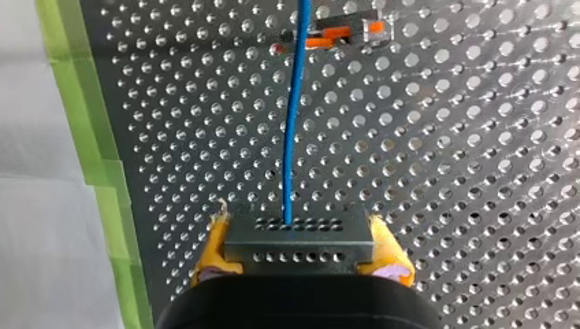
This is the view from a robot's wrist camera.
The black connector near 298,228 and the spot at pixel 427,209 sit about 22.9 cm from each other.
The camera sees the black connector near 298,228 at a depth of 11.6 cm.
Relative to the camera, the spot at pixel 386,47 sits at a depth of 29.3 cm.
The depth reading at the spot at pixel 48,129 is 41.5 cm.
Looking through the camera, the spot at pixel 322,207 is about 34.7 cm away.
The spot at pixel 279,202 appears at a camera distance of 35.8 cm.
